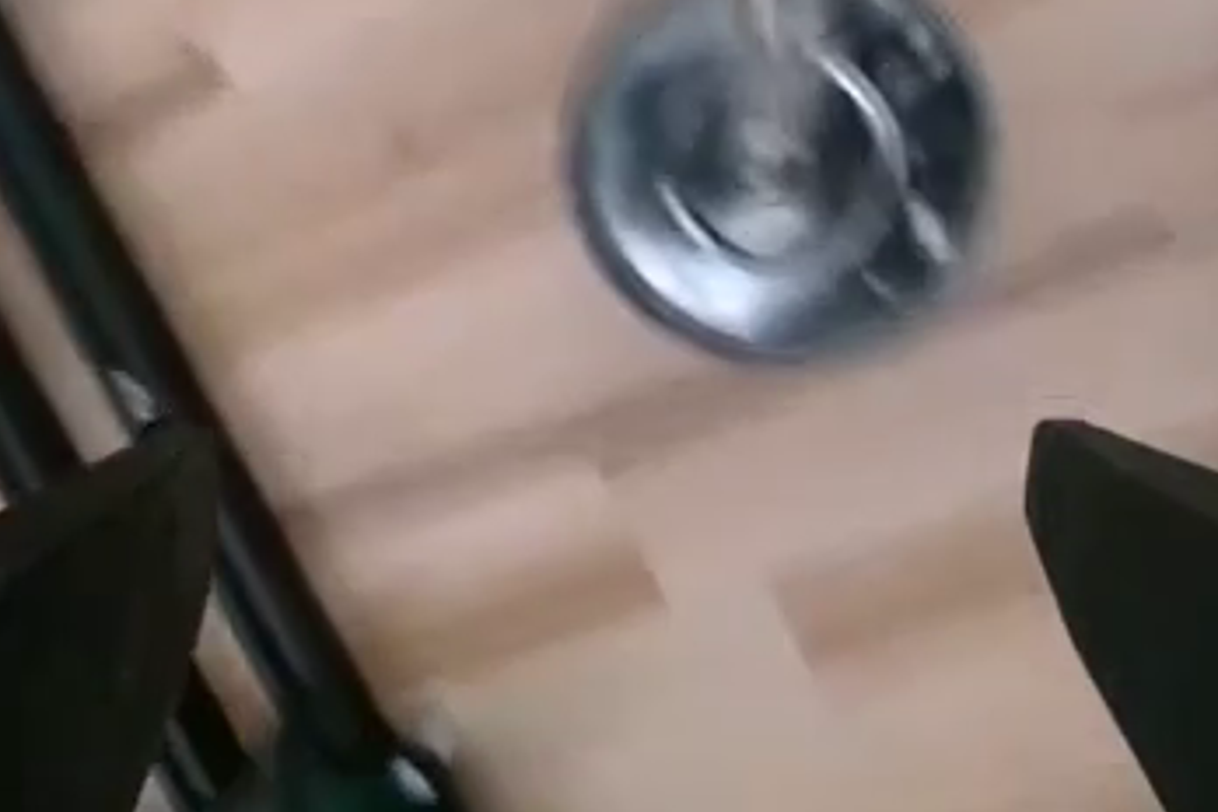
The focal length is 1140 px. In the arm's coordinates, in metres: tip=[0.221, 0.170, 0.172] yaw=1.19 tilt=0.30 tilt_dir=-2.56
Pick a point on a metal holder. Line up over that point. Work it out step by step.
Metal holder: at (778, 169)
Where the gripper would land: (729, 289)
Gap right in the image ≈ 0.007 m
Gap up in the image ≈ 0.022 m
Image right, in the arm's axes = (cos(yaw), sin(yaw)) = (cos(1.19), sin(1.19)) = (0.372, 0.928)
Image up, in the arm's axes = (-sin(yaw), cos(yaw)) = (-0.928, 0.372)
Move = gap right · image right + gap up · image up = 0.007 · (0.372, 0.928) + 0.022 · (-0.928, 0.372) = (-0.018, 0.015) m
Target = tip + move = (0.221, 0.170) + (-0.018, 0.015) = (0.203, 0.185) m
Length of the move = √((-0.018)² + 0.015²) = 0.023 m
Lined up before moving (within 0.02 m)? 0.023 ≥ 0.02, so no
